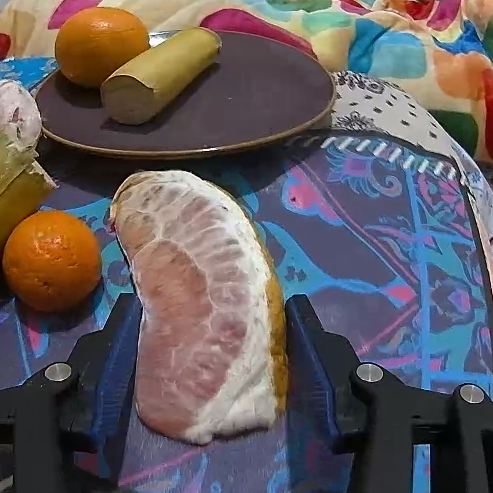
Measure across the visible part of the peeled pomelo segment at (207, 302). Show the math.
Actual size ≈ 4.4 cm
Endpoints: (143, 311), (280, 293)
Size in the image = sqrt((280 - 143)^2 + (311 - 293)^2) = 138 px
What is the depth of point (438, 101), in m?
0.377
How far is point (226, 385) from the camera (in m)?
0.095
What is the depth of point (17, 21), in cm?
56.4
